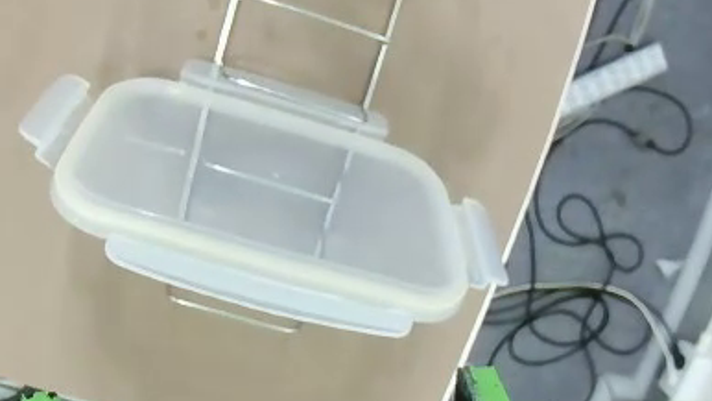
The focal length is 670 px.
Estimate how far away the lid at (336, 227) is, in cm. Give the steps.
True span ≈ 22.2 cm
Edges: (30, 139), (503, 275)
Apparent span = sqrt((503 - 30)^2 + (275 - 139)^2) = 492 px
Depth = focal length * true span / apparent span = 670 * 22.2 / 492 = 30.2 cm
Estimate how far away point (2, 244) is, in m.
0.42
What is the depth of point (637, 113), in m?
1.28
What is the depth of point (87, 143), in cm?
28.4
